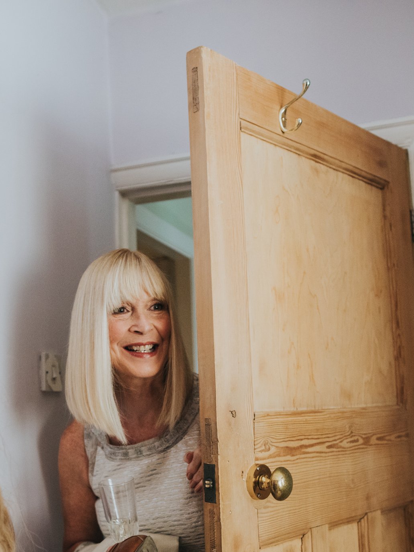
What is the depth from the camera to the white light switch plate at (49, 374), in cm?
189.9
